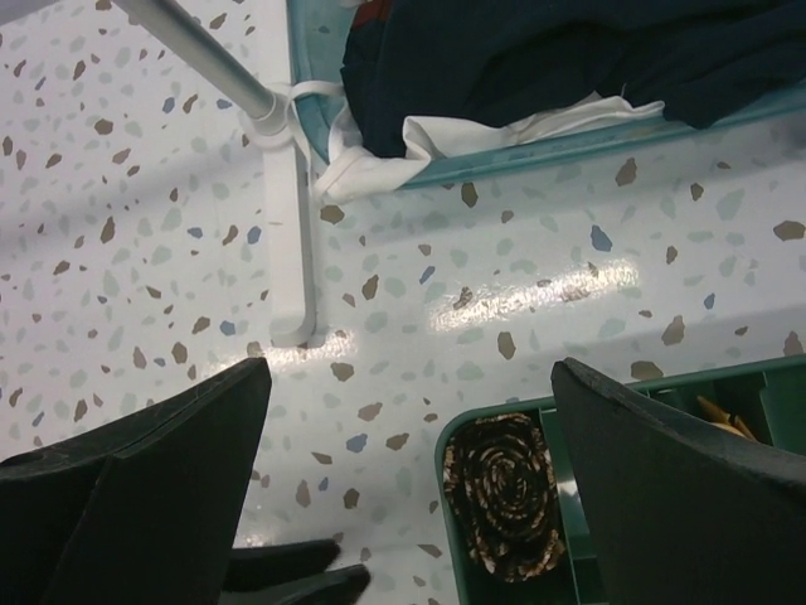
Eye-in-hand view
gripper right or left of the white garment at x=504, y=132?
left

Relative to the teal basket at x=556, y=154, is the gripper on the right or the left in this photo?
left

